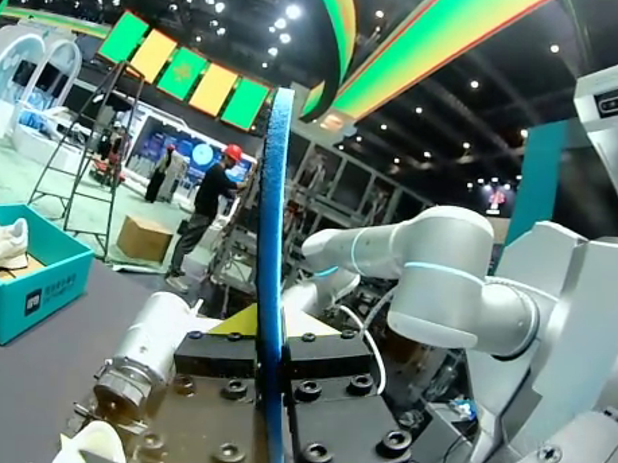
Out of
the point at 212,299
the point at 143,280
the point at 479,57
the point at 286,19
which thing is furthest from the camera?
the point at 286,19

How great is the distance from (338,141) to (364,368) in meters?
6.967

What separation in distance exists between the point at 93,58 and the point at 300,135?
623.0cm

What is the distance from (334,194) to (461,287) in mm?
2138

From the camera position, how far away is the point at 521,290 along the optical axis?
35.8 cm

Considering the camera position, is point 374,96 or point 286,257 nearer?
point 286,257

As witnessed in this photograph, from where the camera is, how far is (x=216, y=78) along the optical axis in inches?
238.38

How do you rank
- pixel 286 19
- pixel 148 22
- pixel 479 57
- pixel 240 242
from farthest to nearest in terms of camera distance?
pixel 148 22 > pixel 286 19 > pixel 479 57 > pixel 240 242

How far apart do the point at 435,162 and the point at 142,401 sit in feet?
24.428

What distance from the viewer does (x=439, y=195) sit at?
21.786 feet

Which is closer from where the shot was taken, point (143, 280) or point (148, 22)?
point (143, 280)

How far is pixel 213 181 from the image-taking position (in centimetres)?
302.6

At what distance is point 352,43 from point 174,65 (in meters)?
4.394

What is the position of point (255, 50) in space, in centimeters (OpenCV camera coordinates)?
(-117.9, -412.9, 549.9)

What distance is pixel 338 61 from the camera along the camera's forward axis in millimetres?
4806

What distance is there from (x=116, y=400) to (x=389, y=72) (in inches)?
216.47

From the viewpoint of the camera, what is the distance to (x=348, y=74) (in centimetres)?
521.2

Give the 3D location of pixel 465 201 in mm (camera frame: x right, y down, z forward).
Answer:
(4091, -689, 6624)

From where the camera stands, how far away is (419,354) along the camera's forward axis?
10.512 feet

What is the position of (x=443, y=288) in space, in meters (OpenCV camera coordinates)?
(0.162, 0.072, 0.313)

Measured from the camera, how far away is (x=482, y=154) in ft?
18.621

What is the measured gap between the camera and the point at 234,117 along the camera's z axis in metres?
6.411

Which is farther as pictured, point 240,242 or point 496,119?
point 496,119
